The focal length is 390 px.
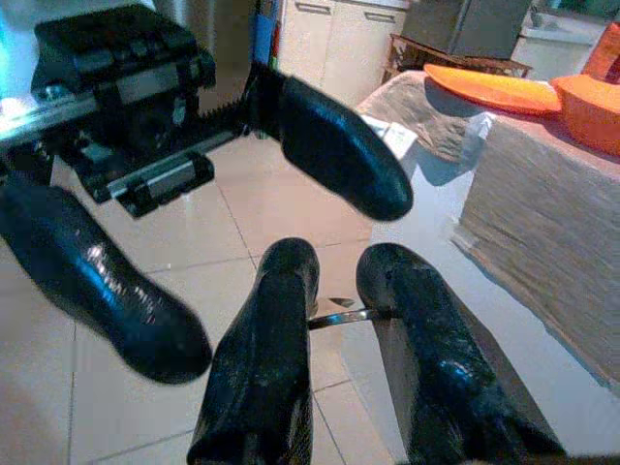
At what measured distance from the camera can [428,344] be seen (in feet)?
0.207

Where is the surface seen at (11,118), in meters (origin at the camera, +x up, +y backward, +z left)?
(0.028, -0.100, 0.076)

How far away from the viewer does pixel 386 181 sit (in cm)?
11.6

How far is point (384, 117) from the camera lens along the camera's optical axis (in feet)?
2.432

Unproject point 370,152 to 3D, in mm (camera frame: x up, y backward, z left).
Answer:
(23, -118, -18)

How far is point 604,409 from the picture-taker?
1.555 feet

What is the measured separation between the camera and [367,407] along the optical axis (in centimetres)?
101.7

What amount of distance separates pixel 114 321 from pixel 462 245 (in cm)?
63.9

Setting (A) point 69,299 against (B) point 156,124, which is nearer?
(A) point 69,299

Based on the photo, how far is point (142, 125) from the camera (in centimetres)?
12.1

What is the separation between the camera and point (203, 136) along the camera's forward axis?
0.142 m

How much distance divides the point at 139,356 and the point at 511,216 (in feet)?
1.850

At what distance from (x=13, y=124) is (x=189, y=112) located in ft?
0.166

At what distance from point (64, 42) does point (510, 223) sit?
0.567 meters

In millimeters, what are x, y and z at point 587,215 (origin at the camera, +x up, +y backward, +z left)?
(15, -447, -320)

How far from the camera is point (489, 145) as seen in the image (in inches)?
21.86

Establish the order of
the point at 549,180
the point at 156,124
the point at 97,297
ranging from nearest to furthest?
the point at 97,297 → the point at 156,124 → the point at 549,180

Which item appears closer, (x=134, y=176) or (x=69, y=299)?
(x=69, y=299)

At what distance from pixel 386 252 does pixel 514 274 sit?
539mm

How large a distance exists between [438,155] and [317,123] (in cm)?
56.4

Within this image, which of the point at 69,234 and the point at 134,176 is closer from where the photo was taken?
the point at 69,234

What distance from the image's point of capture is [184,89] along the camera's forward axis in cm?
12.5

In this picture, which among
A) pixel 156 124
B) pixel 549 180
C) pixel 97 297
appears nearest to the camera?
pixel 97 297
